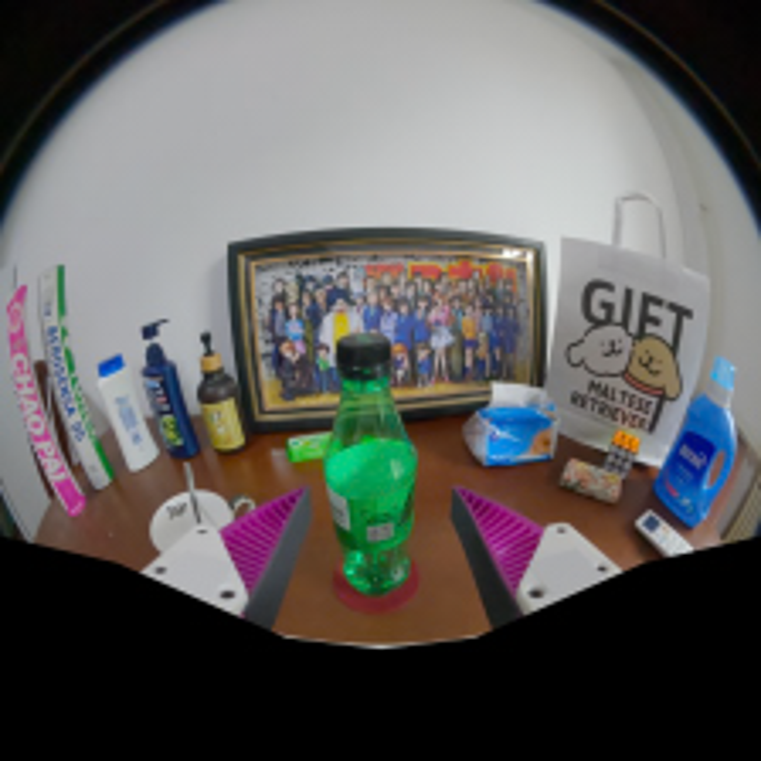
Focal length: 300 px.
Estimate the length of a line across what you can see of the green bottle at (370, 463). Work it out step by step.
Physical size ~ 5.8 cm
Edge pixels: (324, 463), (416, 463)
Apparent size = 416 - 324 = 92 px
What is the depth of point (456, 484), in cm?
39.5
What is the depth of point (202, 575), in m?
0.063
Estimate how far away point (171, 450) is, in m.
0.428
